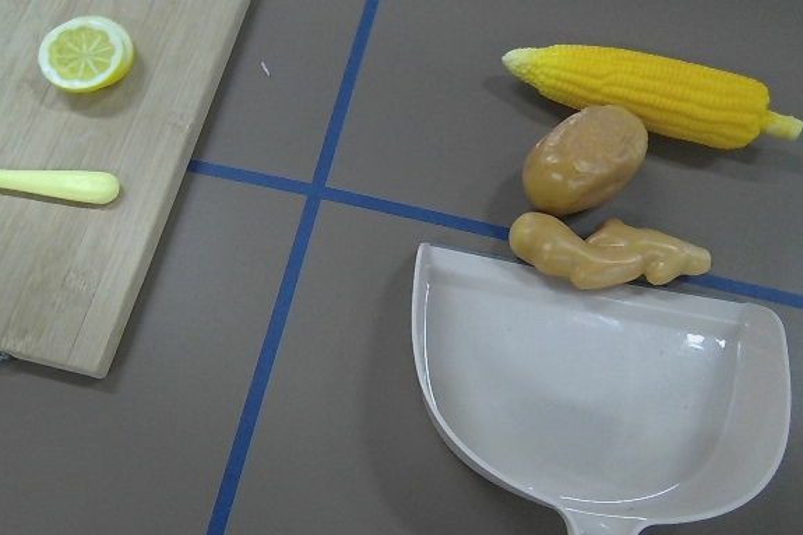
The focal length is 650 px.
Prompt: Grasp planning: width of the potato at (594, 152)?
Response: 6.0 cm

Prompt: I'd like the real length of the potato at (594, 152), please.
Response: 8.7 cm

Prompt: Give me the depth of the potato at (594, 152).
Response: 41.3 cm

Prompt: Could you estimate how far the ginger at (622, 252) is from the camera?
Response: 41.9 cm

